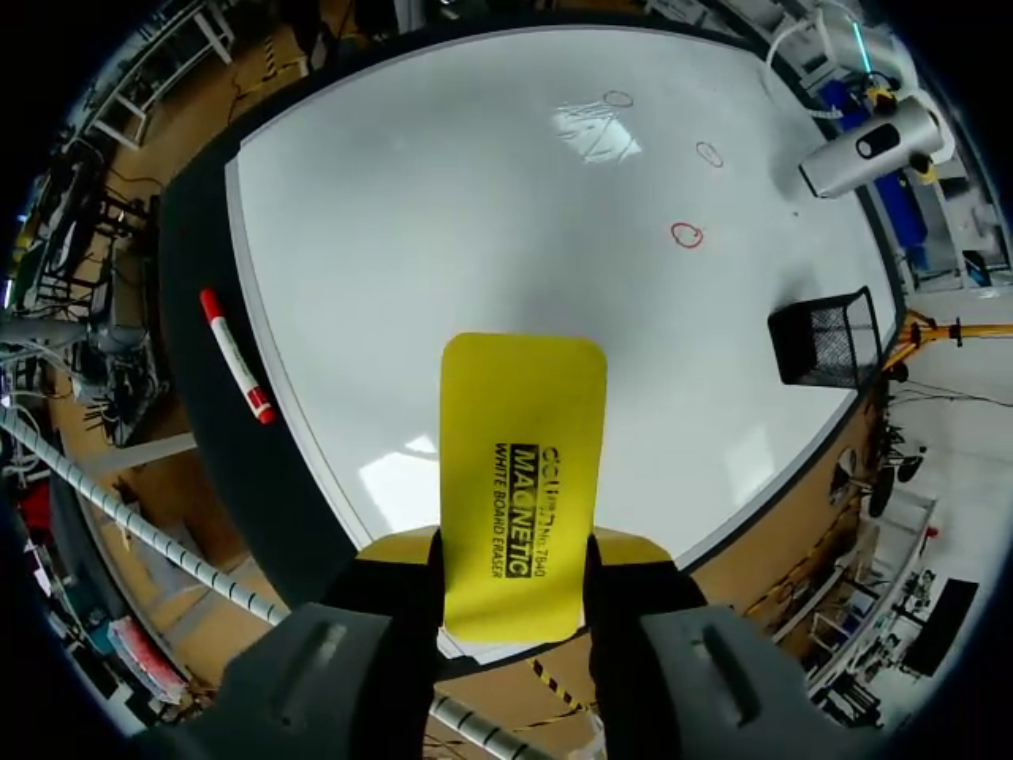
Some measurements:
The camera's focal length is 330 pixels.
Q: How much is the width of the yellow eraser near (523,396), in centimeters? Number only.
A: 4.7
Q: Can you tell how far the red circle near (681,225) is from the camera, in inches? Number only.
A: 9.3
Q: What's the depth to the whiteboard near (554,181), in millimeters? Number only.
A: 225
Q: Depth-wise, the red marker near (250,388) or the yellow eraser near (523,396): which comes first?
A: yellow eraser
